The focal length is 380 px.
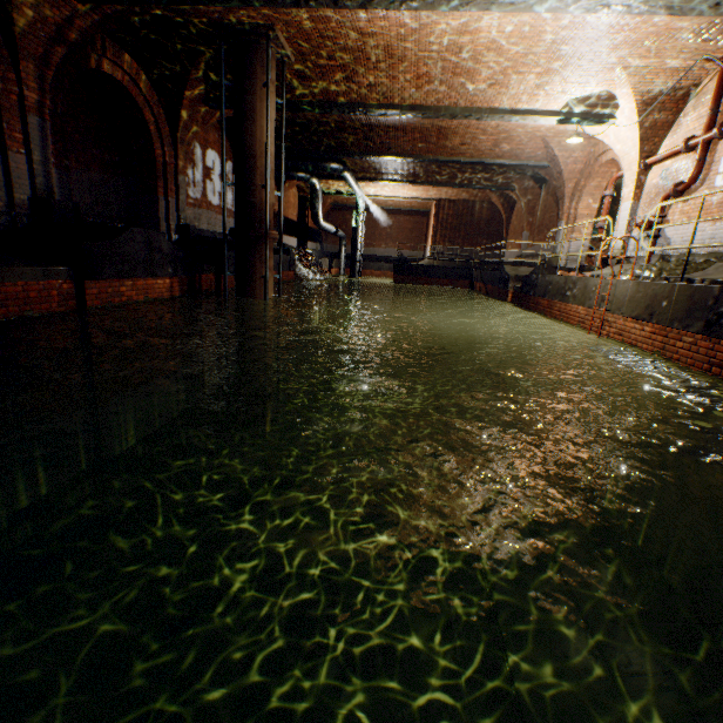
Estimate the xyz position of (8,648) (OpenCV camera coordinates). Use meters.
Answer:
(-4.25, 3.46, 4.59)

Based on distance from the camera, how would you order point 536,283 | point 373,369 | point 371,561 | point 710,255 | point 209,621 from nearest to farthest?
point 209,621
point 371,561
point 710,255
point 536,283
point 373,369

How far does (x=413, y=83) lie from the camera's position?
9.93 metres

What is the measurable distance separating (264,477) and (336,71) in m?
10.5

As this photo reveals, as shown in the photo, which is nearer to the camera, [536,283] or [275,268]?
[536,283]

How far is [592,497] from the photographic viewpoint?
749cm

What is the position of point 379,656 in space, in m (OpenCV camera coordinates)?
(0.25, 4.13, 5.28)

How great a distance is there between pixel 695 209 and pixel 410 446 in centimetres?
919

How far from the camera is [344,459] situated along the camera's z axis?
10.4 metres

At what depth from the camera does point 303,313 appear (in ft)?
71.0

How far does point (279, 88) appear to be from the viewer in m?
10.7

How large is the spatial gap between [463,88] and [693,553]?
11.1 metres

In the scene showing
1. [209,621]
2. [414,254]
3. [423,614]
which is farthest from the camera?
[414,254]

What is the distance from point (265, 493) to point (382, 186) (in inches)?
836

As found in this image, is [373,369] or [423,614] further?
[373,369]

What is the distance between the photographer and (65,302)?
21.1 feet

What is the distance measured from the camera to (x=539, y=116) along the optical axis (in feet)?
34.5

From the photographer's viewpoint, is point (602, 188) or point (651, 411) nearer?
point (651, 411)

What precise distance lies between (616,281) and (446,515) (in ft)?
19.6

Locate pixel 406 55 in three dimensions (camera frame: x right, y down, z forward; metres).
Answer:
(1.07, -7.27, 8.88)

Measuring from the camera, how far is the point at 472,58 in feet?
28.7

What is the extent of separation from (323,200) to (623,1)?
25737mm

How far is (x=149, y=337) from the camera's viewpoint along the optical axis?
330 inches
